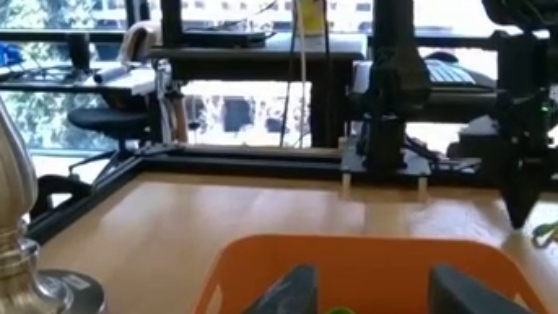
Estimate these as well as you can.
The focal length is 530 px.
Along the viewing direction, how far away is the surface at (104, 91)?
about 210.2 centimetres
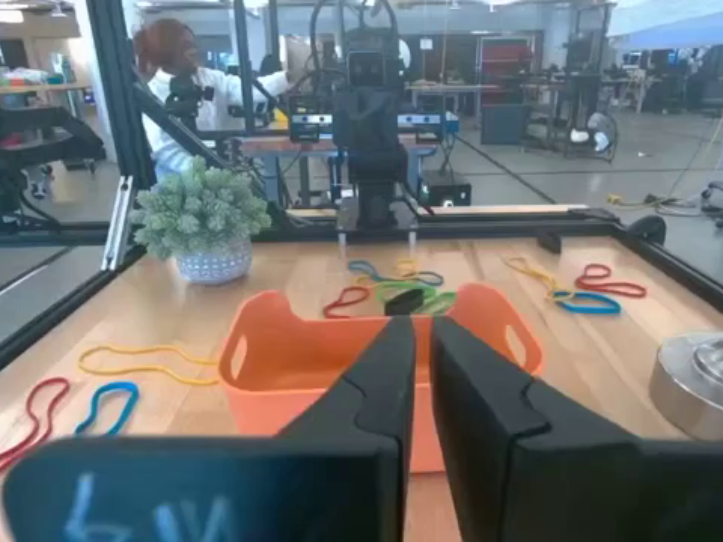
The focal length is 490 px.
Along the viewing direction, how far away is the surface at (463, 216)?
about 81.3 centimetres
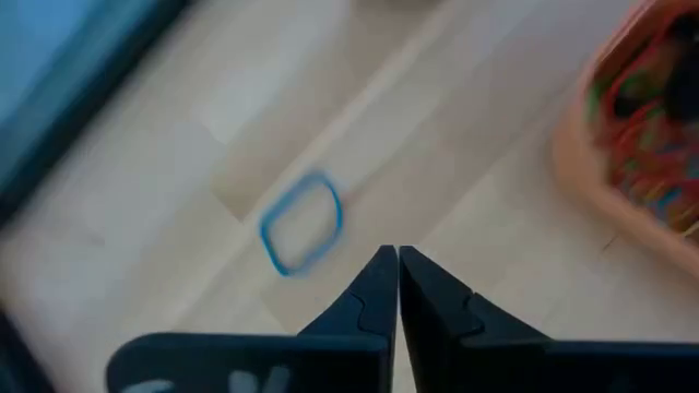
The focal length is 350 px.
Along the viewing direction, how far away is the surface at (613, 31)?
about 20.1 centimetres
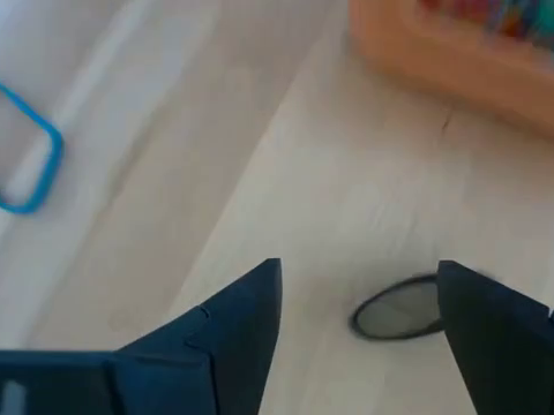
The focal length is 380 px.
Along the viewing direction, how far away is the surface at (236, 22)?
about 18.7 centimetres
